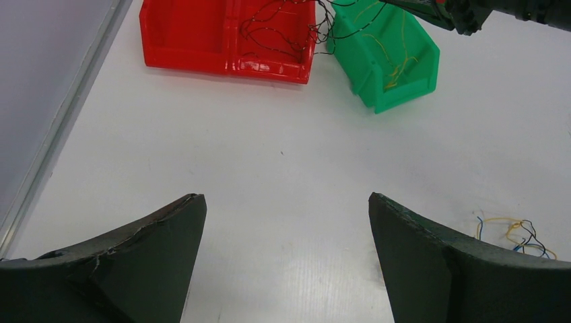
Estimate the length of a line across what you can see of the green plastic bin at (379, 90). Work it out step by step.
Actual size ≈ 13.1 cm
Edge pixels: (344, 70), (419, 25)
Apparent size = √((419 - 344)² + (70 - 25)²) = 87 px
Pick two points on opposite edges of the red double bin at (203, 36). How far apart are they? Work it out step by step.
Actual size ≈ 24.1 cm
Edge pixels: (142, 42), (314, 42)
Apparent size = 314 - 142 = 172 px
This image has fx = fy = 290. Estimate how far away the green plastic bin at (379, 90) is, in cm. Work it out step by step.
Depth = focal length · actual size / apparent size = 290 · 13.1 / 87 = 43.7 cm
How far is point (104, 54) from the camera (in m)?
0.46
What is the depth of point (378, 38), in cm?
51.0
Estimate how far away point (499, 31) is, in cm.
59.3
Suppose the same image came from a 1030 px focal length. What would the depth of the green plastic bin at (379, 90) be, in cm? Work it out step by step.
Depth = focal length · actual size / apparent size = 1030 · 13.1 / 87 = 155.1 cm
